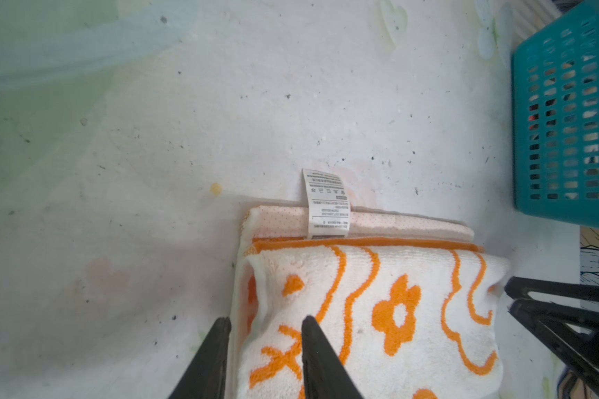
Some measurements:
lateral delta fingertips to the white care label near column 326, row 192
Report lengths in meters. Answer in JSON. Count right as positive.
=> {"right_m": 0.039}
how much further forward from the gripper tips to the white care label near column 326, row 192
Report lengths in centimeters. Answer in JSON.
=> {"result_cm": 6.9}
